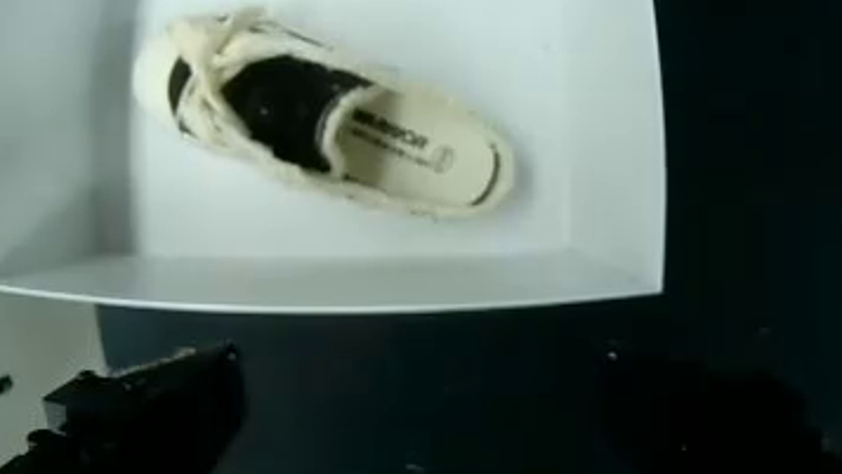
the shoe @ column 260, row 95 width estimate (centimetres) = 7.7
